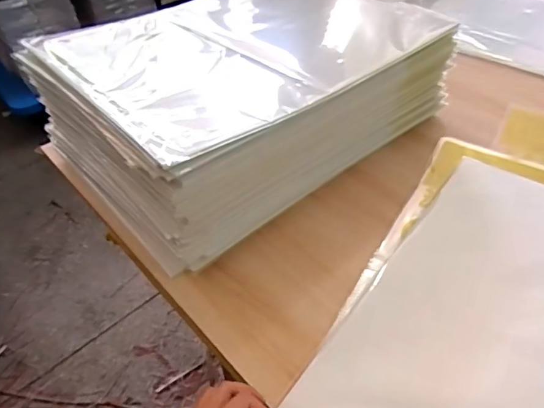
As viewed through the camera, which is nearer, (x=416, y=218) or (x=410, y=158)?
(x=416, y=218)

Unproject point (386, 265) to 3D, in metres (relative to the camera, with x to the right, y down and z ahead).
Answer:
(0.148, 0.080, 0.611)

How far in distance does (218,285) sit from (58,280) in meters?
1.122

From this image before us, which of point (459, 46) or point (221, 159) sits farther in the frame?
point (459, 46)

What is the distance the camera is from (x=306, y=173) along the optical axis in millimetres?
666

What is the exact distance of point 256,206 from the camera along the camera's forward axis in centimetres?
61.8

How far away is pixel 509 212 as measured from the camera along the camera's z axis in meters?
0.683

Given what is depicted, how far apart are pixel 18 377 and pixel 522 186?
1307 mm

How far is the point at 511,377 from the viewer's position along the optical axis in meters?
0.529

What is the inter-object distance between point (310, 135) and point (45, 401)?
1.077 m

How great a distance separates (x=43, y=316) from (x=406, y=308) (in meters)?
1.207

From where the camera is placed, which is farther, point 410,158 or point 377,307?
point 410,158

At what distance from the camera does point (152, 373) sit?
1.288 meters

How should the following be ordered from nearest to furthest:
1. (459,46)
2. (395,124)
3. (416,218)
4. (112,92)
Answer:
1. (112,92)
2. (416,218)
3. (395,124)
4. (459,46)

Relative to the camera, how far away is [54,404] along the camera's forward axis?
1.232 metres

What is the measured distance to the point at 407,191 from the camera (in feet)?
2.319

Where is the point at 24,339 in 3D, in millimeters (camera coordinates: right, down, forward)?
(-695, 381, 1367)

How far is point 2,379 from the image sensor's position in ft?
4.237

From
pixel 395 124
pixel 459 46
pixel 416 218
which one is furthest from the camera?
pixel 459 46

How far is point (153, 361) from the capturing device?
1302mm

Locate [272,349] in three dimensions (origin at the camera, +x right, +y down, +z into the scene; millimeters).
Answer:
(0, 164, 536)

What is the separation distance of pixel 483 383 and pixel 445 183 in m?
0.299

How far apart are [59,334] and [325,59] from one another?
1104 millimetres
